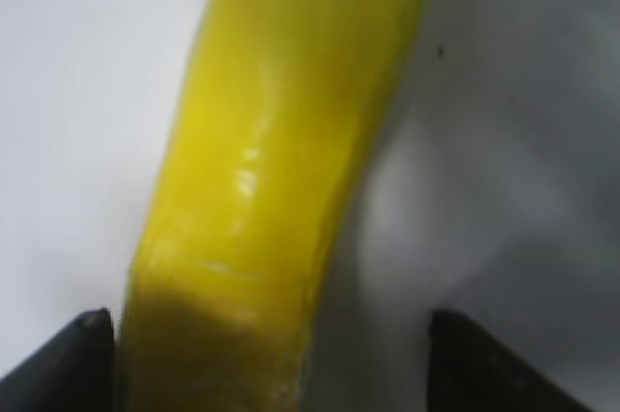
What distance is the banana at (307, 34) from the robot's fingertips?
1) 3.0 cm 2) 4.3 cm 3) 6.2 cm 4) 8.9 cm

3

